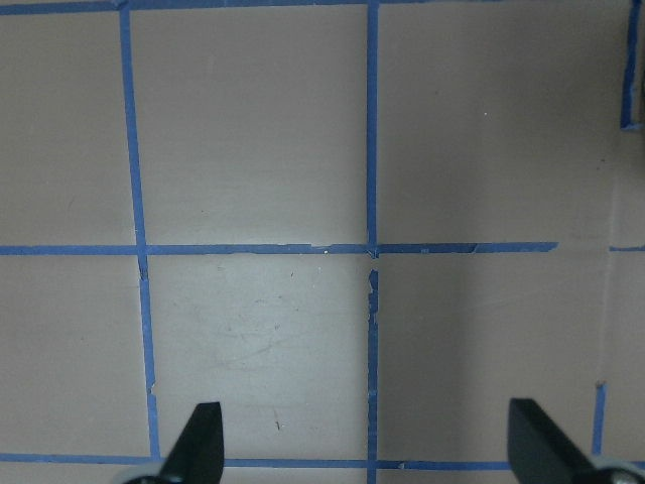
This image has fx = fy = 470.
range the spot at pixel [407, 214] to the spot at pixel [155, 123] (cm): 26.9
range to the spot at pixel [539, 366] (cm): 49.4
the spot at pixel [407, 214] distance from lens (cm): 47.4
the spot at pixel [596, 291] z-depth (cm): 48.0
the spot at pixel [155, 123] distance from viewpoint (cm): 46.9
distance the spot at pixel [389, 212] to the spot at pixel [370, 170] (cm): 4.6
the spot at pixel [370, 170] depth value (cm): 46.9
